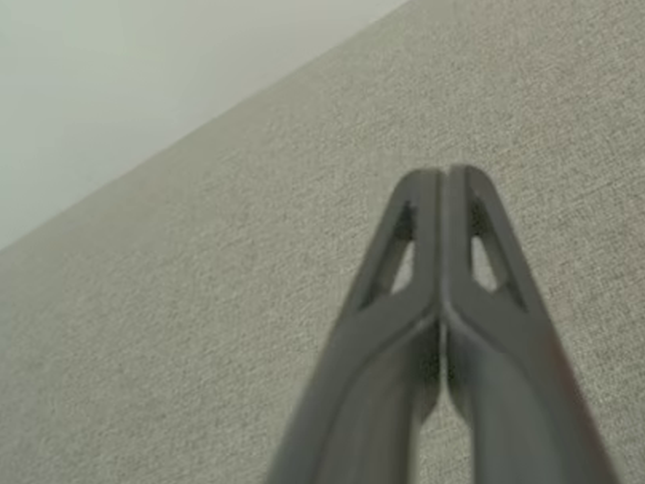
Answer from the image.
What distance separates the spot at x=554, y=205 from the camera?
23.7 cm
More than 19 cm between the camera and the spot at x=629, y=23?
yes
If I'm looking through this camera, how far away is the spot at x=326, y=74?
43.3 cm
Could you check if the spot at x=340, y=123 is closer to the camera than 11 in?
no
